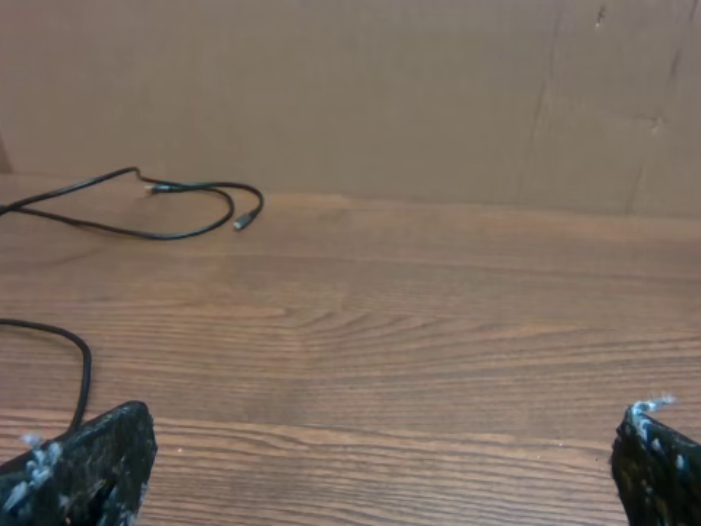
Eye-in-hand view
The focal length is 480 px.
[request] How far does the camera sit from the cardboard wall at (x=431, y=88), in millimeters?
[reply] 552mm
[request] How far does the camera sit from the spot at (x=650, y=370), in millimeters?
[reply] 343mm
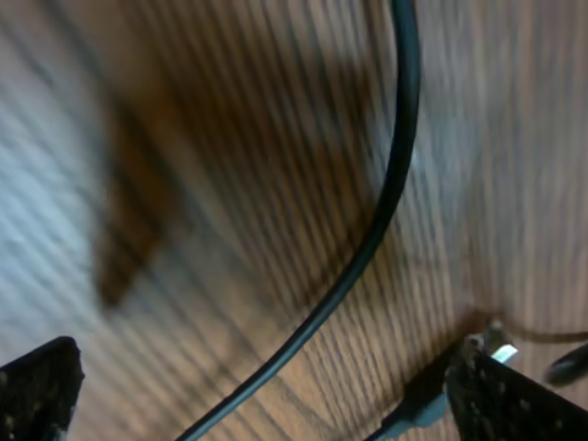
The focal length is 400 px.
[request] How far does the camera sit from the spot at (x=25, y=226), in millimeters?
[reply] 88mm
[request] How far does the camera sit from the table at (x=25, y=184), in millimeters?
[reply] 84mm
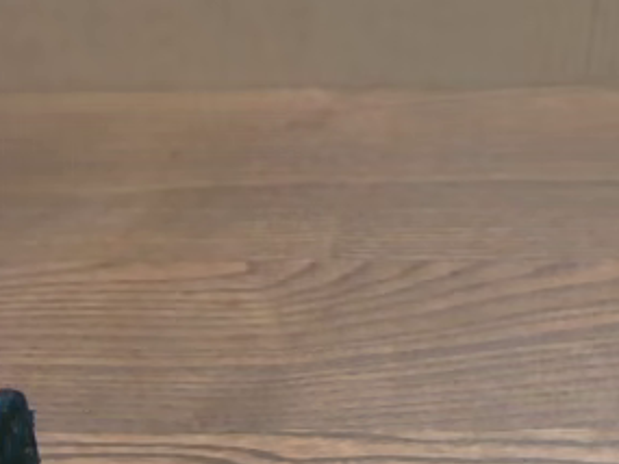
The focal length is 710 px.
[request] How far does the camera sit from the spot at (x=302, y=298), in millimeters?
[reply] 384mm
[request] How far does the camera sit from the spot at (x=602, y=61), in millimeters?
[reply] 580mm
